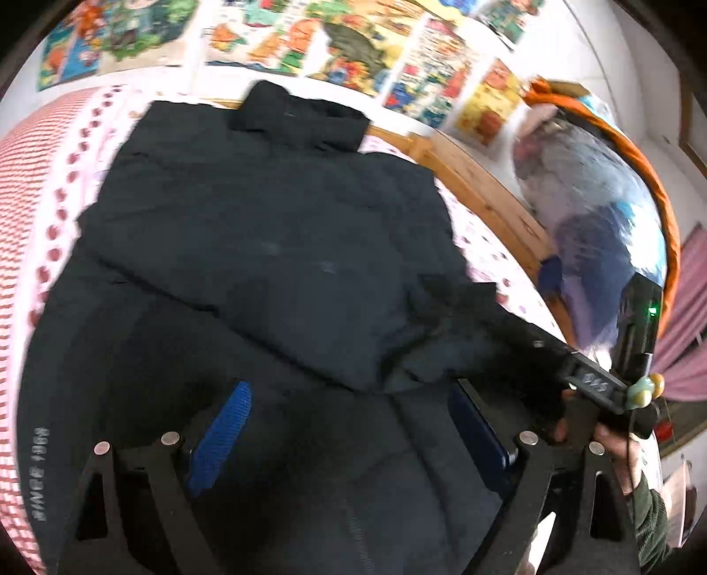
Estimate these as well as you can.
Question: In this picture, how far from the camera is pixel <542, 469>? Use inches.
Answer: Around 2.1in.

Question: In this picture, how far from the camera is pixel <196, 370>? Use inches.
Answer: Around 5.9in.

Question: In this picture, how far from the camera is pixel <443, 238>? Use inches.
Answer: Around 15.3in.

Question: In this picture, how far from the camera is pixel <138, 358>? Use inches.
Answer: Around 5.2in.

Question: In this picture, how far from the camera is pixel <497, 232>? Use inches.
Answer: Around 24.4in.

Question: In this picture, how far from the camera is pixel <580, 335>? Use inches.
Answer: Around 16.2in.

